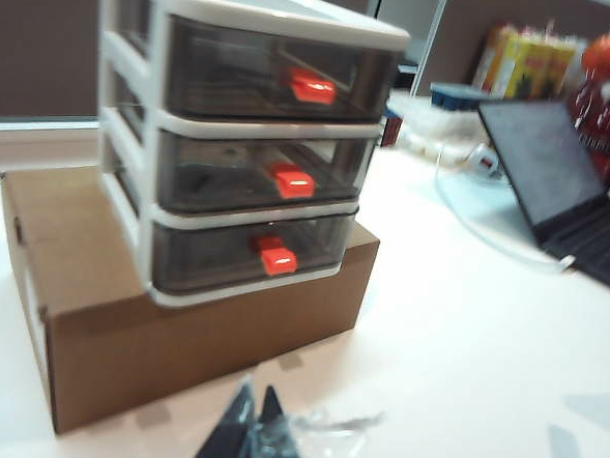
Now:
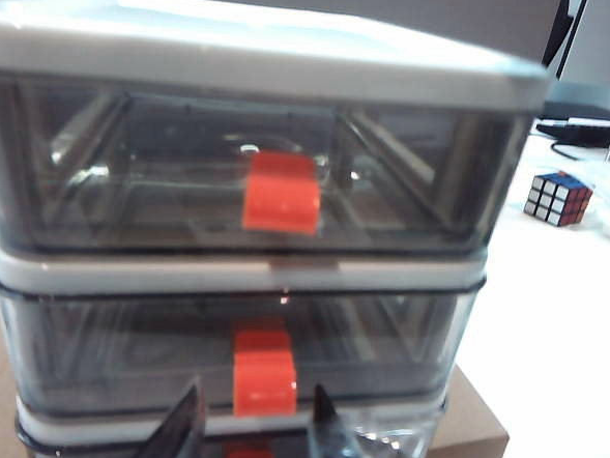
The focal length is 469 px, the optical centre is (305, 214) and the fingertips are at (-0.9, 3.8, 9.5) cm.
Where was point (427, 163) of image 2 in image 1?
[343, 83]
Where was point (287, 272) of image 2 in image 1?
[304, 128]
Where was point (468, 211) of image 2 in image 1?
[372, 102]
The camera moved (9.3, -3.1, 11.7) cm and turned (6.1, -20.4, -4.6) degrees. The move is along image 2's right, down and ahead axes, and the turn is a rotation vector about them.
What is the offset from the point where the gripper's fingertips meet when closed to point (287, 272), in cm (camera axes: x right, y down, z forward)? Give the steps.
Same point in image 1: (304, 128)
Lens distortion: small
Corrected for the turn = (304, 128) rotated by (-6.1, 20.4, 4.6) degrees = (482, 182)
Parallax in x = 482 − 287 = 195 px
Pixels from centre = 482 − 305 = 177 px
Depth = (focal length × move right − pixels from centre × move ahead) / parallax = (469 × 9.3 − 177 × 11.7) / 195 = (4361.7 − 2070.9) / 195 = 2290.8 / 195 = 11.7 cm
Right of the camera = (x − centre x) × depth / focal length = (287 − 305) × 11.7 / 469 = -0.4 cm
Down from the camera = (y − centre y) × depth / focal length = (272 − 214) × 11.7 / 469 = 1.4 cm
From the fingertips = (right, down, depth) − fingertips = (-0.4, 1.4, 11.7) − (-0.9, 3.8, 9.5) = (0.5, -2.4, 2.2) cm
If I closed now, would that point be between the fingertips? no
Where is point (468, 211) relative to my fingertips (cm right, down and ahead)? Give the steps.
Same point in image 1: (372, 102)
Lens distortion: small
Corrected for the turn = (372, 102) rotated by (-6.1, 20.4, 4.6) degrees = (565, 157)
Parallax in x = 565 − 468 = 97 px
Pixels from centre = 565 − 305 = 260 px
Depth = (focal length × move right − pixels from centre × move ahead) / parallax = (469 × 9.3 − 260 × 11.7) / 97 = (4361.7 − 3042) / 97 = 1319.7 / 97 = 13.6 cm
Right of the camera = (x − centre x) × depth / focal length = (468 − 305) × 13.6 / 469 = 4.7 cm
Down from the camera = (y − centre y) × depth / focal length = (211 − 214) × 13.6 / 469 = -0.1 cm
From the fingertips = (right, down, depth) − fingertips = (4.7, -0.1, 13.6) − (-0.9, 3.8, 9.5) = (5.6, -3.9, 4.1) cm
If I closed now, would that point be between the fingertips? no
